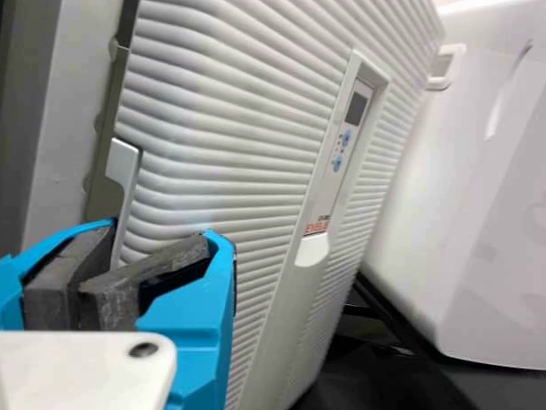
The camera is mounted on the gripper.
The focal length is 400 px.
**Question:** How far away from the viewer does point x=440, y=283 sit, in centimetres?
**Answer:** 37.6

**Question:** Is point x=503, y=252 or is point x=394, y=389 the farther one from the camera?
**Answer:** point x=394, y=389

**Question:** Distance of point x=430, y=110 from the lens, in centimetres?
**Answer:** 41.0

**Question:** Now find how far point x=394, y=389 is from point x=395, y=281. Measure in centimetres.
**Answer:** 17.2

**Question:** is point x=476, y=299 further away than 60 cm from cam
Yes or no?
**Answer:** No

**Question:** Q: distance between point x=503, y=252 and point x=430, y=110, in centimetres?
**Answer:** 15.1

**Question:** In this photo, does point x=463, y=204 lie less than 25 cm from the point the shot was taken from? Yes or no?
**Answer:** No

